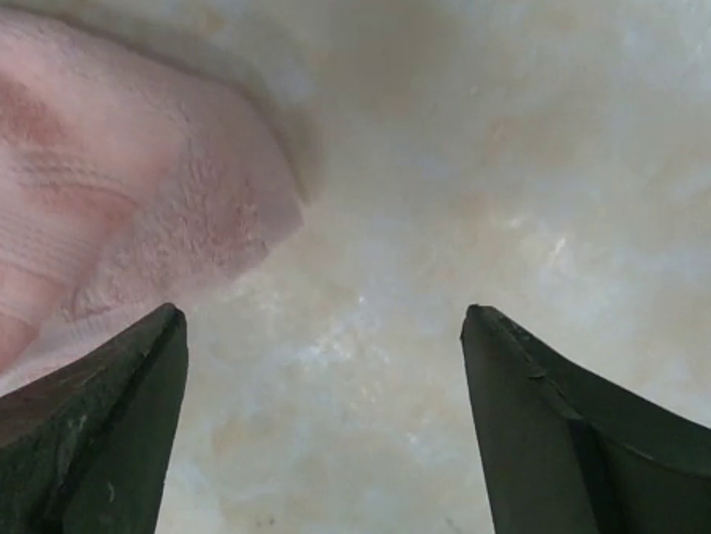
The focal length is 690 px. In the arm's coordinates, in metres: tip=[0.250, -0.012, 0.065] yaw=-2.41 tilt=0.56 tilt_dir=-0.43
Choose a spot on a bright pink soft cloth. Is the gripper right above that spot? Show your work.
Bright pink soft cloth: pixel (13, 184)
Going straight down, the gripper lands at: (377, 227)
Offset right in the picture ≈ -0.114 m
Offset up in the picture ≈ 0.006 m
Picture right, in the arm's axes = (cos(yaw), sin(yaw)) = (cos(-2.41), sin(-2.41)) = (-0.744, -0.668)
Picture up, in the arm's axes = (-sin(yaw), cos(yaw)) = (0.668, -0.744)
Move = offset right × picture right + offset up × picture up = -0.114 × (-0.744, -0.668) + 0.006 × (0.668, -0.744) = (0.089, 0.072) m
Target = tip + move = (0.250, -0.012) + (0.089, 0.072) = (0.339, 0.060) m
Length of the move = √(0.089² + 0.072²) = 0.114 m
Lined up (within 0.02 m)? 0.114 ≥ 0.02, so no
